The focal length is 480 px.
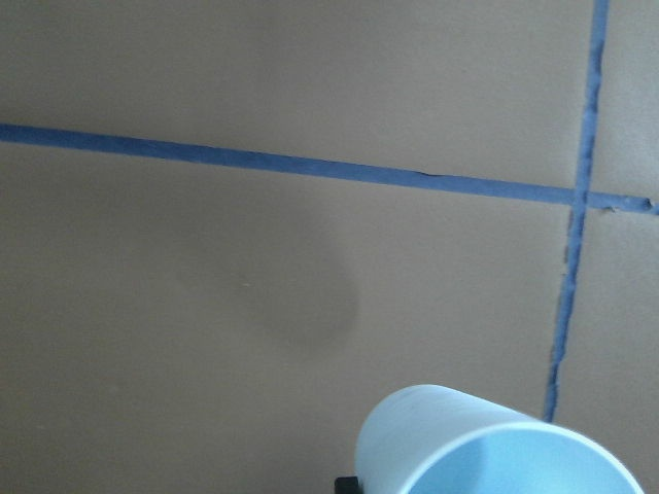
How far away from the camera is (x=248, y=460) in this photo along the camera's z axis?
0.929 feet

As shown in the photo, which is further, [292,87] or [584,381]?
[584,381]

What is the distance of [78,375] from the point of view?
27.1cm

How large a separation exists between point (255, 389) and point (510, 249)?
0.176 meters

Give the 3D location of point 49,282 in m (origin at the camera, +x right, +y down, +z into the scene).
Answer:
(-0.157, 0.018, 0.267)

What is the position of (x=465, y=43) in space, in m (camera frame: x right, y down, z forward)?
(0.081, -0.123, 0.286)

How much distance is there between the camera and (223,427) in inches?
11.06

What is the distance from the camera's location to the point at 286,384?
11.17 inches

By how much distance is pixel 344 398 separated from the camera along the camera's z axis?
0.288 meters

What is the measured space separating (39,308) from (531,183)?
29.7 cm

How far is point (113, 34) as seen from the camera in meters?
0.265

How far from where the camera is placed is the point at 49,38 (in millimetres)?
261

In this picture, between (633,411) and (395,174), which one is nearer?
(395,174)

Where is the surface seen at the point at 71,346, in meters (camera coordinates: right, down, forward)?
(-0.146, 0.055, 0.270)

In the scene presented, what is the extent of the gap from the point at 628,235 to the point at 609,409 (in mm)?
112

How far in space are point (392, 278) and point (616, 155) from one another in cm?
16.1

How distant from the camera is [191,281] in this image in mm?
276

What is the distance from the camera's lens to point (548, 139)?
0.294 meters

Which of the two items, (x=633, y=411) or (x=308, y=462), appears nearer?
(x=308, y=462)

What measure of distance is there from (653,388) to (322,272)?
0.229 m

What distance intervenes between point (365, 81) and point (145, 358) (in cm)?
20.5
